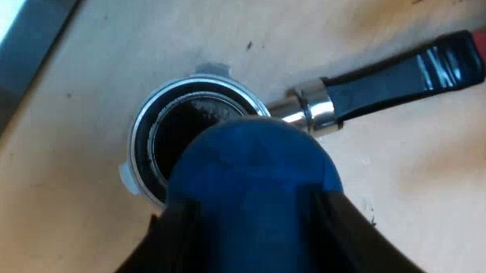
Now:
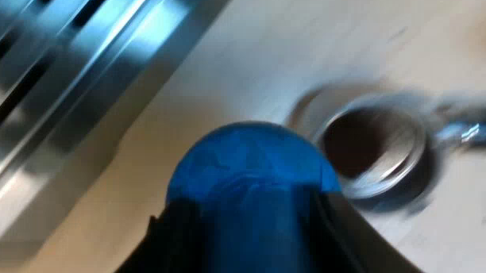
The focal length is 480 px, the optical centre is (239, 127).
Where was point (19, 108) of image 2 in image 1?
out of view
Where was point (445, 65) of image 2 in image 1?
[310, 64]
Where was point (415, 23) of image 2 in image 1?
[272, 27]
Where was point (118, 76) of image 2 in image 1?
out of view
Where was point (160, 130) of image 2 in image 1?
[17, 191]
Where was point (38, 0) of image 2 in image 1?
out of view
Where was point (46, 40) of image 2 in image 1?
out of view
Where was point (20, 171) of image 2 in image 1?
out of view
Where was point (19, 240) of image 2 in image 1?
out of view
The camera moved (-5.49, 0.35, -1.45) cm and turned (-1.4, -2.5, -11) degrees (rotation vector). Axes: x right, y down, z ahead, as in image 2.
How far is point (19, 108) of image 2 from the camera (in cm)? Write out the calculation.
In image 1: out of view, so can't triangulate
Depth by eye ≈ 18.1 cm
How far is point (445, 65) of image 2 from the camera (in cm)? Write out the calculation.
In image 1: (310, 64)
Lens distortion: small
Corrected for the turn = (310, 64) rotated by (1.4, 2.5, 11) degrees = (344, 68)
Disparity in x = 344 - 445 = -101 px
Pixels from centre = 344 - 239 = 105 px
Depth = (focal length * move right - pixels from centre * move ahead) / disparity = (480 * (-5.49) - 105 * (-1.45)) / (-101) = (-2635.2 - (-152.25)) / (-101) = -2482.95 / (-101) = 24.6 cm
